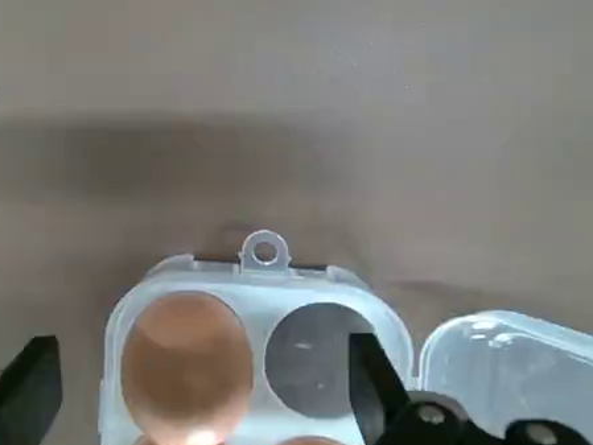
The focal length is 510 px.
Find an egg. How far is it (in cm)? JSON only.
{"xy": [184, 371], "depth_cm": 15.4}
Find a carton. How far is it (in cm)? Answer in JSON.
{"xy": [255, 371], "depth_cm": 17.5}
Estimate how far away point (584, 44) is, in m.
0.194
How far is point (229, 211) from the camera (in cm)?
20.1
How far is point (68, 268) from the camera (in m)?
0.203
